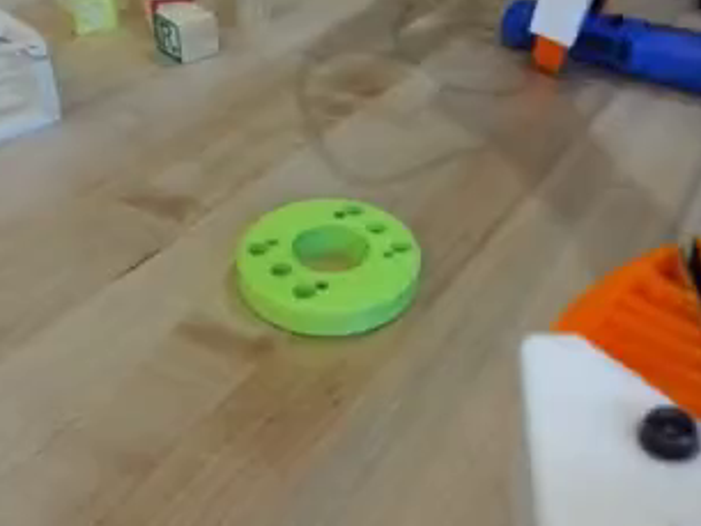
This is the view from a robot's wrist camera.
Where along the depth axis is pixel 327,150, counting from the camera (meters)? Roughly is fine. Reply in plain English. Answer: From the lens, pixel 327,150 is about 0.52 meters away.
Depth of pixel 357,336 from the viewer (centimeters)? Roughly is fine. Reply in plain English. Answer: In camera coordinates, pixel 357,336 has a depth of 40 centimeters.
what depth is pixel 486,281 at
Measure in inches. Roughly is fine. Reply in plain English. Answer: Along the camera's viewing axis, pixel 486,281 is 17 inches out.
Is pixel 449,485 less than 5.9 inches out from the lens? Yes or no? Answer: No
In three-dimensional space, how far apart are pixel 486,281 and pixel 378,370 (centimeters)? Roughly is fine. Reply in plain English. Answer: Pixel 486,281 and pixel 378,370 are 9 centimeters apart.
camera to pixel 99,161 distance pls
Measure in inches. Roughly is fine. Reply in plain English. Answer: Seen from the camera, pixel 99,161 lies at a depth of 20 inches.
